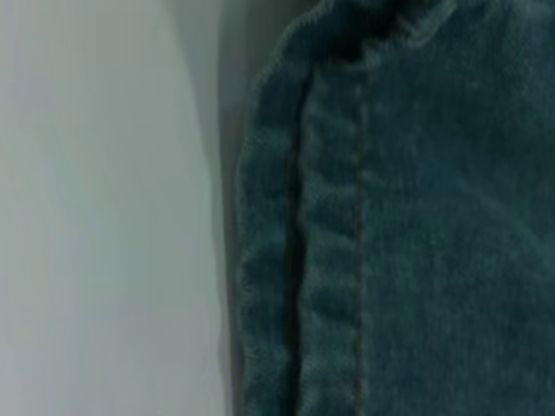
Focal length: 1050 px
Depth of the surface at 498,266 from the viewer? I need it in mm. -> 227 millimeters
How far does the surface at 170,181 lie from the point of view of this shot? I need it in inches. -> 7 inches
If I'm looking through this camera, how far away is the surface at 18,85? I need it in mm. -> 171 millimeters
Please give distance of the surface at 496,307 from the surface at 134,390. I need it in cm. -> 9 centimeters
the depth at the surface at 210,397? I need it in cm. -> 19 centimeters
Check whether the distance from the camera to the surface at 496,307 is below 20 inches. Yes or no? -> yes
